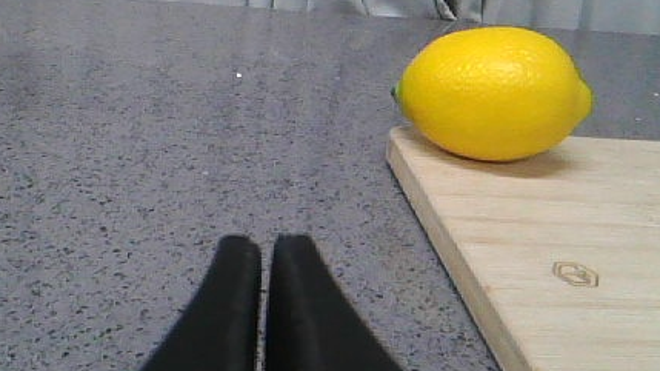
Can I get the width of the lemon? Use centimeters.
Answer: around 7.2 centimeters
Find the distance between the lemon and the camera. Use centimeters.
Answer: around 34.6 centimeters
